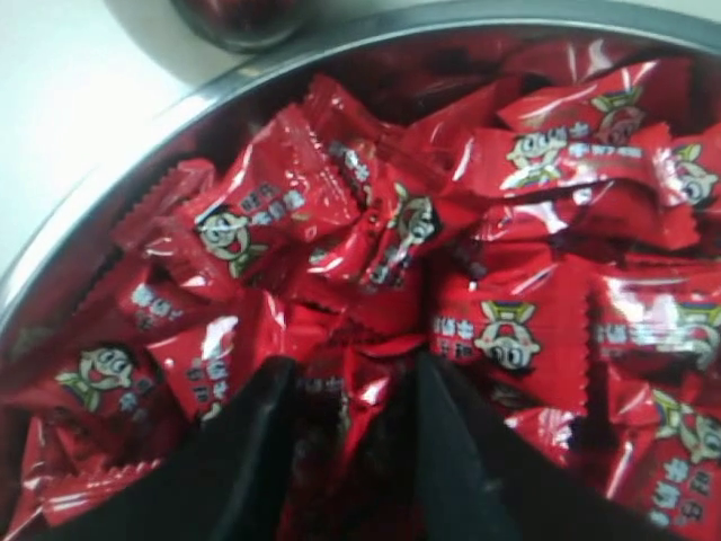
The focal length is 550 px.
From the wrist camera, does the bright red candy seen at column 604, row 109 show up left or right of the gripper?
right
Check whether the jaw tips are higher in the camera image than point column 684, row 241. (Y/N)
N
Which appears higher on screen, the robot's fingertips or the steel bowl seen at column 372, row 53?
the steel bowl seen at column 372, row 53
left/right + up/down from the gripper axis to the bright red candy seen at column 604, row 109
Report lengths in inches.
right by 2in; up by 2in
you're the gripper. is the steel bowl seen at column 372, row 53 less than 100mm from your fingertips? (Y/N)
Y
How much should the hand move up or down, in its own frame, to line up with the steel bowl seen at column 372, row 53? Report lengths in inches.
up by 3in
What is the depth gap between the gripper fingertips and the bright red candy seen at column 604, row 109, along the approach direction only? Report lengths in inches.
about 1in
